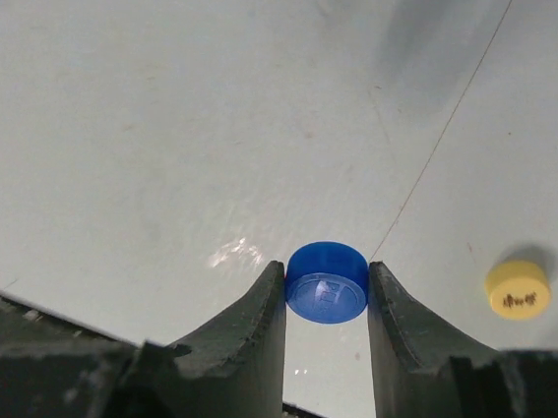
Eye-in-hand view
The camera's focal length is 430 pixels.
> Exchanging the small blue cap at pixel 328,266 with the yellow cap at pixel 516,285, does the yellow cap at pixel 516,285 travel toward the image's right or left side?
left
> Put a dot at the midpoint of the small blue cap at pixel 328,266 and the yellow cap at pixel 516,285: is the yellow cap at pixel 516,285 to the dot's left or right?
right
